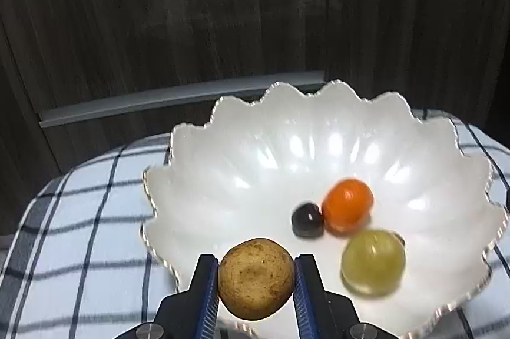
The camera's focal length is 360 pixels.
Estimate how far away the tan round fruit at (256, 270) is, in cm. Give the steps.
True size ≈ 2.7 cm
Edge pixels: (256, 238), (256, 319)
Apparent size = 319 - 238 = 81 px
Depth = focal length * true size / apparent size = 360 * 2.7 / 81 = 12.0 cm
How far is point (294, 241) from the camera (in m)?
0.295
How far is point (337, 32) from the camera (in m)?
0.604
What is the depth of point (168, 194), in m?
0.286
